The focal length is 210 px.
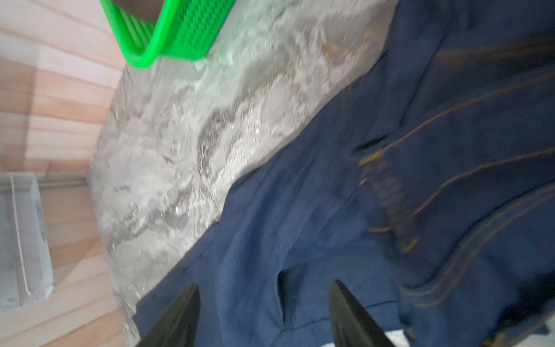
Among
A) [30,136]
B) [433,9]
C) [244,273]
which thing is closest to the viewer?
[433,9]

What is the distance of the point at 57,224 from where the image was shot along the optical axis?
647 mm

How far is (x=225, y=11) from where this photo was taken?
28.6 cm

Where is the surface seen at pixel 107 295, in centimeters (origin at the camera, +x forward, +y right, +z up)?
(66.1, -56.4, -37.8)

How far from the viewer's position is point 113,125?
1.775ft

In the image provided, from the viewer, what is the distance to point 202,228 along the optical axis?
0.358 m

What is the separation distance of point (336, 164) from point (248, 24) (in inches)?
9.05

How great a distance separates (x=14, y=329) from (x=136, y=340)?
303 mm

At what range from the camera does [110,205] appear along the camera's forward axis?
1.934 feet

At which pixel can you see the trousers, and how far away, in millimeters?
[301, 216], 183 millimeters

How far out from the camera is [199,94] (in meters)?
0.341

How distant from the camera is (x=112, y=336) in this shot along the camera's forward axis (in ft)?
2.043

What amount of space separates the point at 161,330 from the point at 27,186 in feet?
2.773

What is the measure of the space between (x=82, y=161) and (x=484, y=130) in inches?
38.16

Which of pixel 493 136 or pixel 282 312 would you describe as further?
pixel 282 312

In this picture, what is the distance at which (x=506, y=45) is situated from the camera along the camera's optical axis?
4.30 inches

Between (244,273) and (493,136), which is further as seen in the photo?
(244,273)

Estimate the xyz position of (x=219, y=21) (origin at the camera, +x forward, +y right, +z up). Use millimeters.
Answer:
(291, -83, 201)
